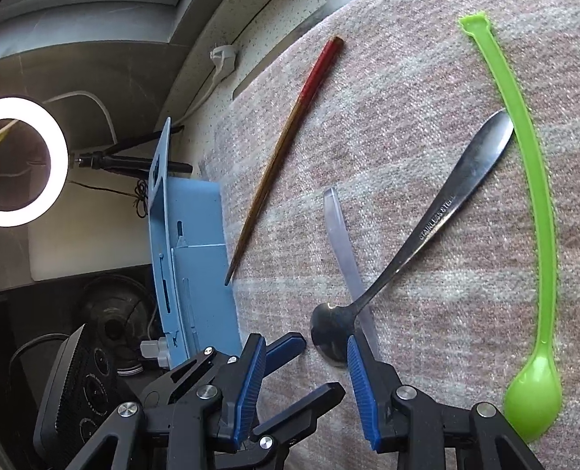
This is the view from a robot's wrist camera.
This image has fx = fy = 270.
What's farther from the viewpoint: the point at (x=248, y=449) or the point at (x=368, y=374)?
the point at (x=248, y=449)
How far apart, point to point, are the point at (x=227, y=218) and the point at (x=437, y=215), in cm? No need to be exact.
19 centimetres
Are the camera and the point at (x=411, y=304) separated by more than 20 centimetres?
nope
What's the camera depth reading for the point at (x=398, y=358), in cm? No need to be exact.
11 centimetres
